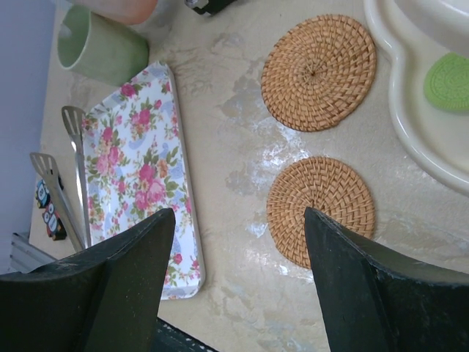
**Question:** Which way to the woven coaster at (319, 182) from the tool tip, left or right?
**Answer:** Right, I think.

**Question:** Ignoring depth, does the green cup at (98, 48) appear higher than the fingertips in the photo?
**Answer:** Yes.

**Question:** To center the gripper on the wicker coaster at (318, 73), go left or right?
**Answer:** Should be right.

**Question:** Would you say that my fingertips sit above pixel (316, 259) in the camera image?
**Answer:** Yes.

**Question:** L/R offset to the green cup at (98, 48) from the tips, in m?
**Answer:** Something like 0.172m left.

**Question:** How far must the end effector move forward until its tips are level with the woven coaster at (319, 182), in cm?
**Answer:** 7.8cm more.

